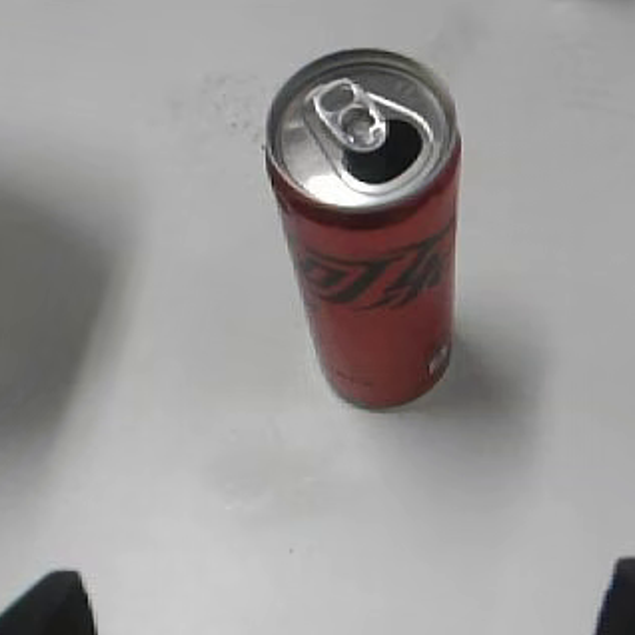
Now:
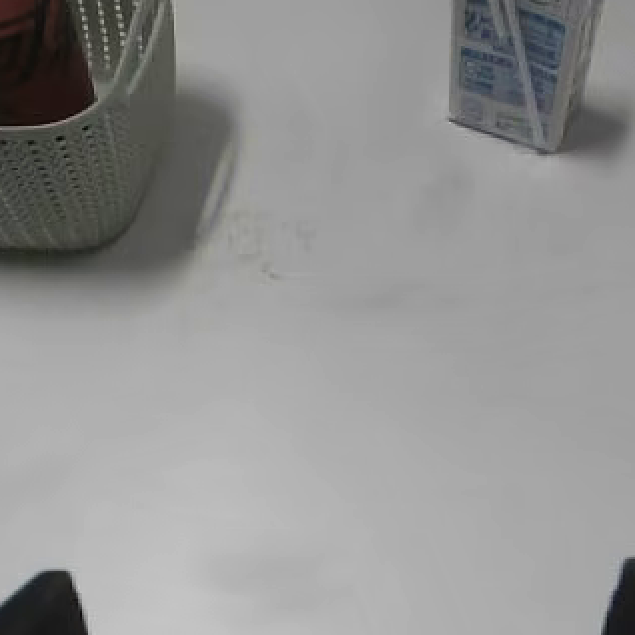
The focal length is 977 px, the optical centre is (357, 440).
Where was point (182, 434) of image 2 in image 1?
[174, 324]
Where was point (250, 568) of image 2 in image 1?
[254, 465]
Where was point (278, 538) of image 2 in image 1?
[281, 432]
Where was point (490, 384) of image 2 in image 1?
[499, 254]
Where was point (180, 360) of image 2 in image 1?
[166, 241]
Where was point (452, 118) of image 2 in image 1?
out of view
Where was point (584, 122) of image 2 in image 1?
out of view
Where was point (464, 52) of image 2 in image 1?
out of view
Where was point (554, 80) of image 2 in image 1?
out of view
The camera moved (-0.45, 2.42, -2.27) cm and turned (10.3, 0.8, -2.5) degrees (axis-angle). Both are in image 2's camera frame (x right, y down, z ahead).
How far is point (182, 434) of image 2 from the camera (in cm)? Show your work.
In image 1: (174, 324)
Lens distortion: small
With the camera's turn undone = (174, 324) rotated by (-10.3, -0.8, 2.5) degrees = (162, 492)
Disparity in y = 492 - 434 = 58 px
Pixels from centre = 492 - 440 = 52 px
Depth = (focal length * move down - pixels from centre * move ahead) / disparity = (977 * 2.42 - 52 * (-2.27)) / 58 = (2364.34 - (-118.04)) / 58 = 2482.38 / 58 = 42.8 cm
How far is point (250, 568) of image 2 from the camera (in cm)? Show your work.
In image 1: (254, 465)
Lens distortion: small
With the camera's turn undone = (254, 465) rotated by (-10.3, -0.8, 2.5) degrees = (233, 639)
Disparity in y = 639 - 568 = 71 px
Pixels from centre = 639 - 440 = 199 px
Depth = (focal length * move down - pixels from centre * move ahead) / disparity = (977 * 2.42 - 199 * (-2.27)) / 71 = (2364.34 - (-451.73)) / 71 = 2816.07 / 71 = 39.7 cm
